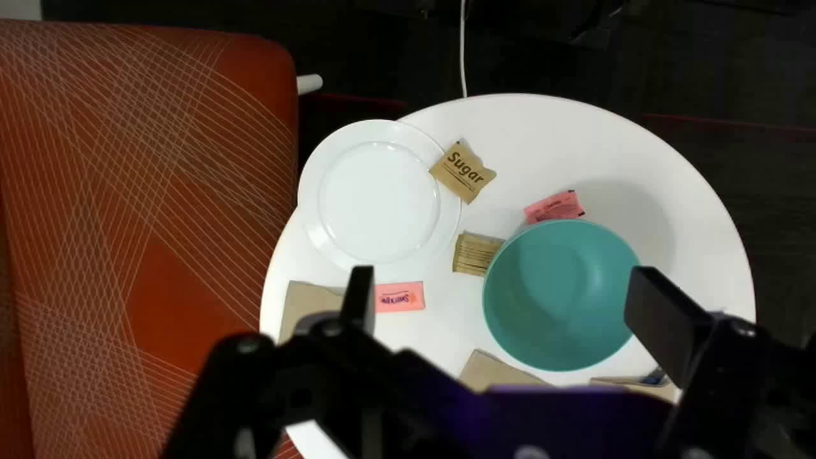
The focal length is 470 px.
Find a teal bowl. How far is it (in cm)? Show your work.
Location: (556, 279)
Edge pixels: (552, 370), (565, 220)
Apparent size = √((565 - 552)² + (370 - 220)²) = 151 px
Real size ≈ 16.7 cm
Depth = focal length × real size / apparent size = 470 × 16.7 / 151 = 52.0 cm
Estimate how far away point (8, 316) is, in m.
0.89
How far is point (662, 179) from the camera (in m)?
0.53
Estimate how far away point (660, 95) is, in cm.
122.7
